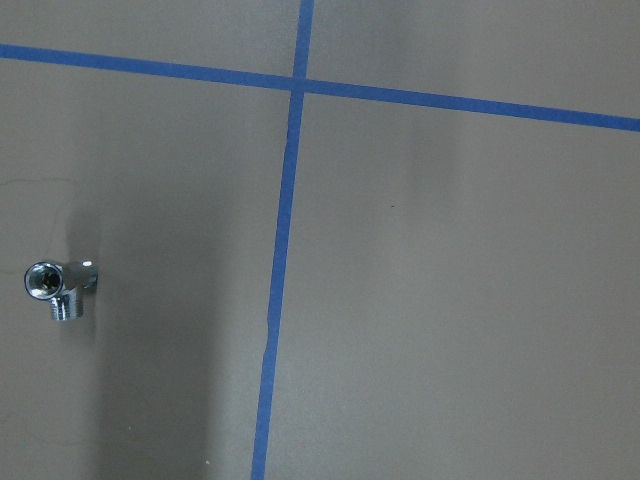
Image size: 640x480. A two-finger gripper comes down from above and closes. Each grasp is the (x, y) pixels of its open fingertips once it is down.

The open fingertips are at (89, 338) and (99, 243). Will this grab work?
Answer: No

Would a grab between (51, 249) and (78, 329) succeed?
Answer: Yes

